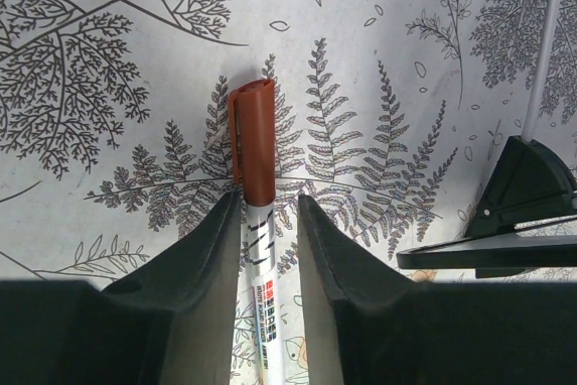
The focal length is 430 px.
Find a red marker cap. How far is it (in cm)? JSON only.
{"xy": [252, 98], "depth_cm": 13.1}
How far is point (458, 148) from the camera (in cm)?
20.2
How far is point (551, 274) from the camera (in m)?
0.302
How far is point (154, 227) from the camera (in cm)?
14.1
